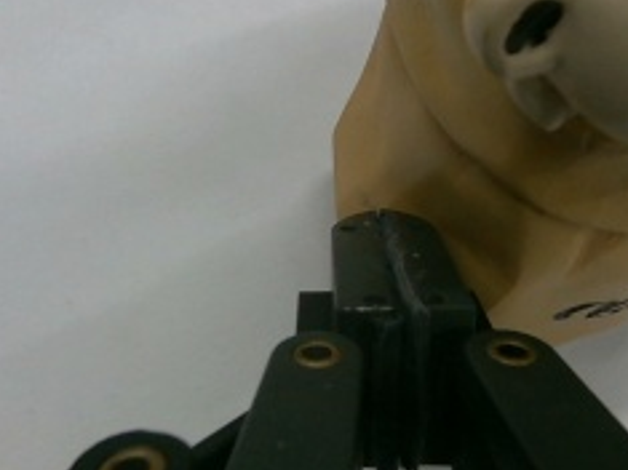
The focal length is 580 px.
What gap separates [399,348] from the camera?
73mm

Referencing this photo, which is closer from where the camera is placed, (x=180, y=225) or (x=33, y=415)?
(x=33, y=415)

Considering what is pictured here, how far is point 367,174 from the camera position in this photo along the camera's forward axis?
10.1cm

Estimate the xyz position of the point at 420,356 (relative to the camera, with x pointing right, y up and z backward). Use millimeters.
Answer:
(13, -15, -71)

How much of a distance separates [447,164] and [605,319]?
57 mm

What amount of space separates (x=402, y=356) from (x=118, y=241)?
0.09 m

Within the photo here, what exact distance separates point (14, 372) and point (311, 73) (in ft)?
0.35

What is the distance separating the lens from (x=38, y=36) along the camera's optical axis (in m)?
0.17

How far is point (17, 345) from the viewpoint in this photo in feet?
0.42

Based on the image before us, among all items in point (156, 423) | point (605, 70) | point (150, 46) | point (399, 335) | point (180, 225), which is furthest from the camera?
point (150, 46)

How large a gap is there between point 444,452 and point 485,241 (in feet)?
0.09

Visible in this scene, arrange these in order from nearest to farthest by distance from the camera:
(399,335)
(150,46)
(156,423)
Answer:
(399,335) → (156,423) → (150,46)

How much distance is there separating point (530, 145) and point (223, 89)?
0.11m

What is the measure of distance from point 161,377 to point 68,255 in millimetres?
38

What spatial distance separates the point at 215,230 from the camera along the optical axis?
0.14 m

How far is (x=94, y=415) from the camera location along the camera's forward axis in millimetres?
123

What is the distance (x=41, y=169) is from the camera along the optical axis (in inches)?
5.87

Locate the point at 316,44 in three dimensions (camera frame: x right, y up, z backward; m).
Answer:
(0.001, 0.057, -0.171)

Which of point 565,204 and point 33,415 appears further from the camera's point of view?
point 33,415

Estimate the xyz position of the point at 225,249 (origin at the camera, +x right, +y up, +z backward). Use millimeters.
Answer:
(-21, -3, -140)

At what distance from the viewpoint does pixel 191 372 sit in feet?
0.42

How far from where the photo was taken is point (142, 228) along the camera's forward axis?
0.14 metres

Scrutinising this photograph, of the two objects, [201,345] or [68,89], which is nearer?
[201,345]
